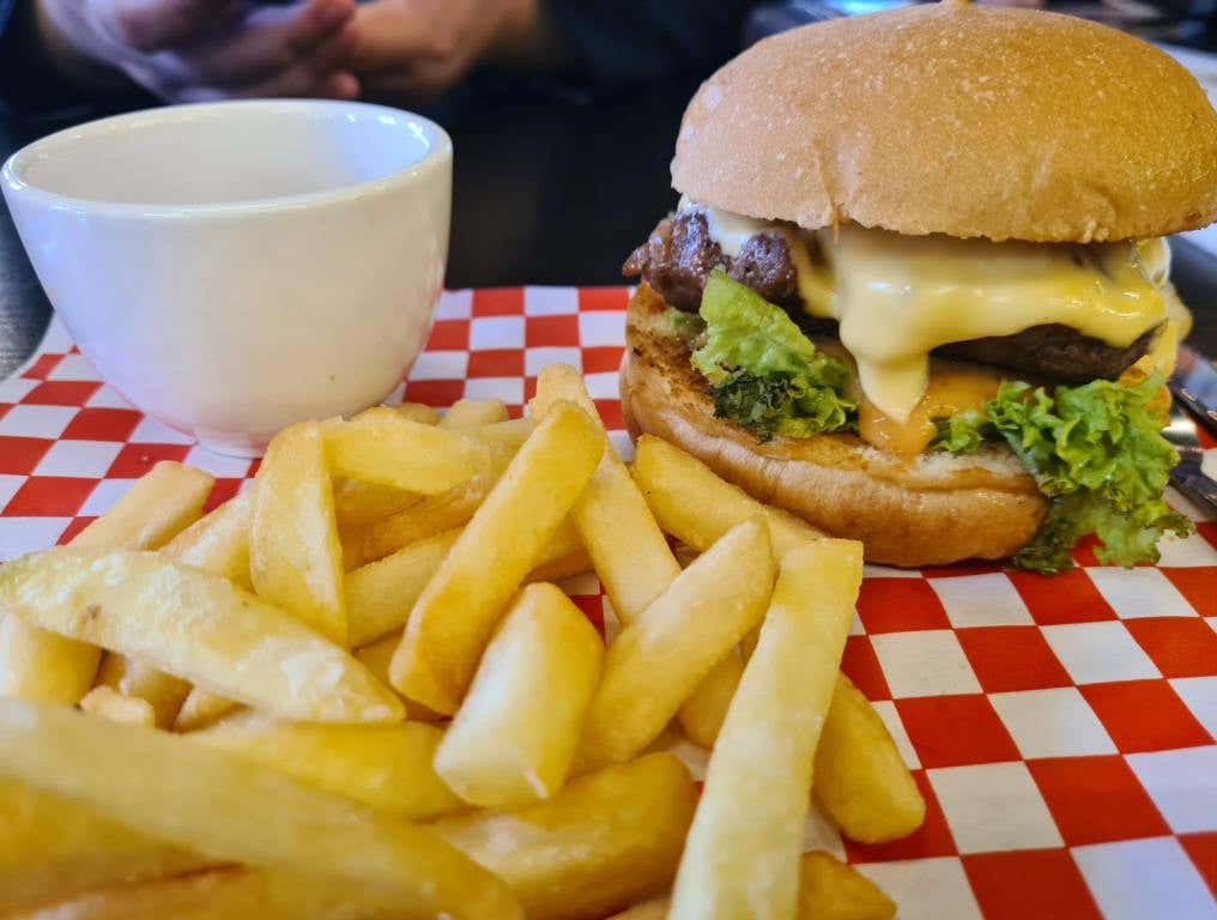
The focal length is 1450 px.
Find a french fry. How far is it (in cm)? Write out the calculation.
Pixel: (495, 558)
Endpoints: (409, 697), (582, 412)
Span in the image = √((582 − 409)² + (697 − 412)²) = 333 px
Real span ≈ 5.5 cm
Depth = focal length × real span ÷ span in the image = 1450 × 5.5 ÷ 333 = 23.9 cm
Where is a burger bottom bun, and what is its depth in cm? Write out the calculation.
Pixel: (829, 464)
Endpoints: (621, 376), (1022, 544)
Span in the image = √((1022 − 621)² + (544 − 376)²) = 435 px
Real span ≈ 9.1 cm
Depth = focal length × real span ÷ span in the image = 1450 × 9.1 ÷ 435 = 30.3 cm
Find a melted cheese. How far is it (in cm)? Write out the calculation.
Pixel: (956, 292)
Endpoints: (726, 252), (1163, 300)
Span in the image = √((1163 − 726)² + (300 − 252)²) = 440 px
Real span ≈ 8.8 cm
Depth = focal length × real span ÷ span in the image = 1450 × 8.8 ÷ 440 = 29.0 cm
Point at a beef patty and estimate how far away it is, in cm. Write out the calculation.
Pixel: (775, 282)
Endpoints: (636, 248), (1122, 369)
Span in the image = √((1122 − 636)² + (369 − 248)²) = 501 px
Real span ≈ 10.5 cm
Depth = focal length × real span ÷ span in the image = 1450 × 10.5 ÷ 501 = 30.4 cm
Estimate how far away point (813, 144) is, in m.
0.29
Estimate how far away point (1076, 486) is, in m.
0.29
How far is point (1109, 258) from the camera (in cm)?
29.8
